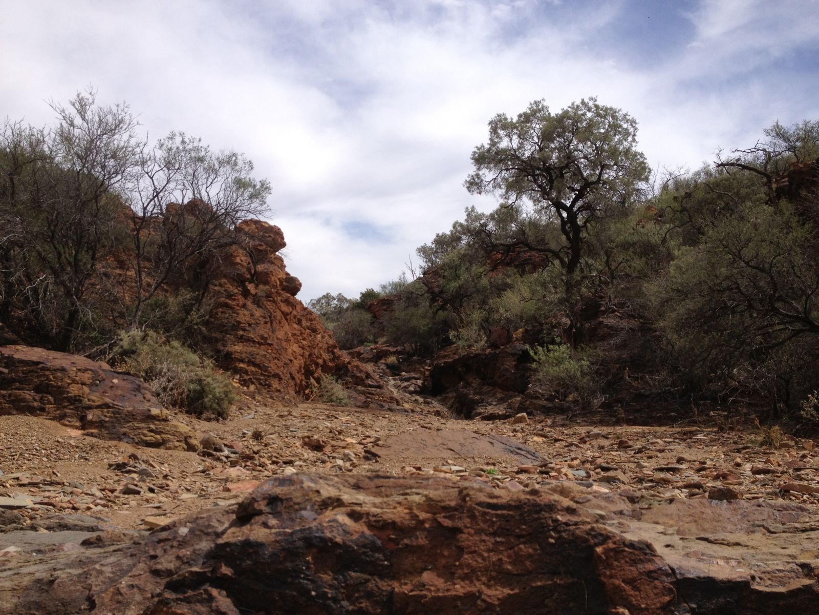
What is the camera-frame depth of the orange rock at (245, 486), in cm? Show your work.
Edge pixels: (226, 488), (259, 484)
Real span across the line of sight ≈ 27.9 cm
Span in the image = √((259 − 226)² + (488 − 484)²) = 33 px
Focal length ≈ 670 px
Depth = focal length × real span / span in the image = 670 × 27.9 / 33 = 566.5 cm
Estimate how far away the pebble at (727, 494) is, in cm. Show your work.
Edge pixels: (707, 493), (742, 494)
Real span across the line of sight ≈ 22.6 cm
Span in the image = √((742 − 707)² + (494 − 493)²) = 35 px
Depth = focal length × real span / span in the image = 670 × 22.6 / 35 = 432.6 cm
